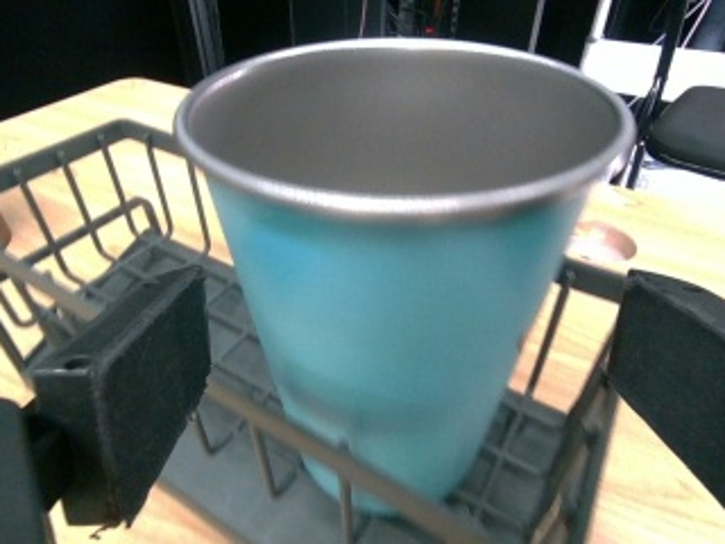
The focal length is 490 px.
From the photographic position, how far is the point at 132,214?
0.358 meters

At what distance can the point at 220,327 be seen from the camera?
8.99 inches

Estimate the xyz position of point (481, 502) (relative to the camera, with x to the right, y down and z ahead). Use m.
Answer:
(0.039, 0.076, 0.162)

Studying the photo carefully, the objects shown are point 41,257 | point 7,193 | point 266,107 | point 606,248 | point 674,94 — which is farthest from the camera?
point 674,94

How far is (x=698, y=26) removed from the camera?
1558 mm

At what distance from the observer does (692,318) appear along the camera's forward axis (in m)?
0.071

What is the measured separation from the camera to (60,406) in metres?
0.060

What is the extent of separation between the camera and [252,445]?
7.51 inches

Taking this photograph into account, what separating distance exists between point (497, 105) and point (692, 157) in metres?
0.907

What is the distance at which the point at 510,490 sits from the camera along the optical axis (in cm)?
16.8

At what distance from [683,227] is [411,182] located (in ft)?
0.953

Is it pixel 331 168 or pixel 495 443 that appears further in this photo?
pixel 495 443

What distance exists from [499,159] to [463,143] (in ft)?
0.038

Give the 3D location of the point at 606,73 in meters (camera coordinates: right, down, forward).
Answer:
(0.764, -0.623, 1.542)

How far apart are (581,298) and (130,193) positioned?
1.082 feet

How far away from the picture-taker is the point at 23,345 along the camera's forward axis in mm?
257

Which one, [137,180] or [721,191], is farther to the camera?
[721,191]
